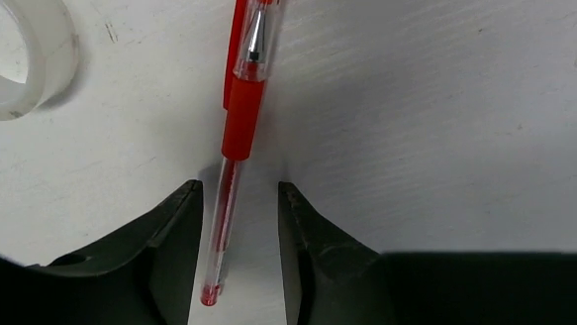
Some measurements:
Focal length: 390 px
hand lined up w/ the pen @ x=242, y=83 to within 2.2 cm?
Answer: No.
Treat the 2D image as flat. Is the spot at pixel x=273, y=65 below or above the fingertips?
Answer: Above.
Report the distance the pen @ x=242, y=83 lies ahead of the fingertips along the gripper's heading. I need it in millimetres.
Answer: 14
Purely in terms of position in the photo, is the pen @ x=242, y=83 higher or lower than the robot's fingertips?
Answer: Higher.
